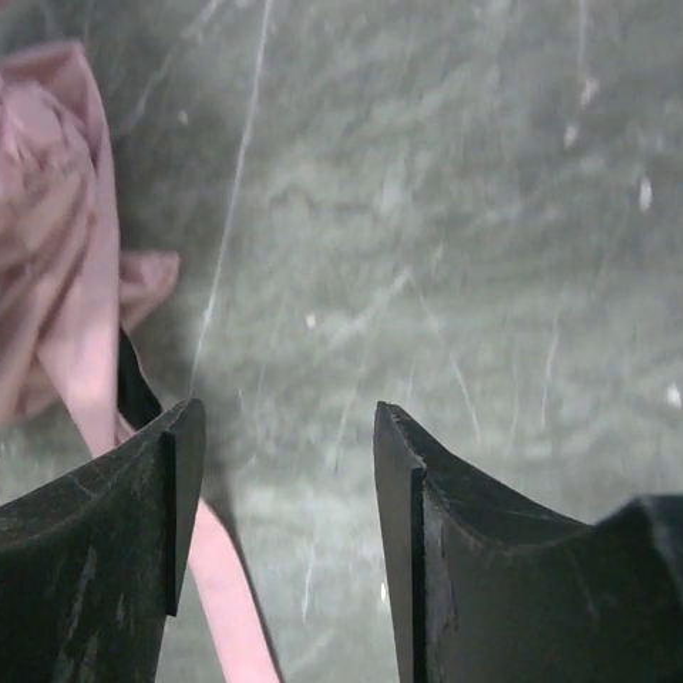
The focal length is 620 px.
<question>Would lifting the pink strap at (228, 605) straight up in the picture leave it on the left side of the image?</question>
<answer>yes</answer>
<question>Suppose the pink strap at (228, 605) and a cup placed at the exact middle of the image trade positions. Which way does the cup travel, left or right?</question>
<answer>left</answer>
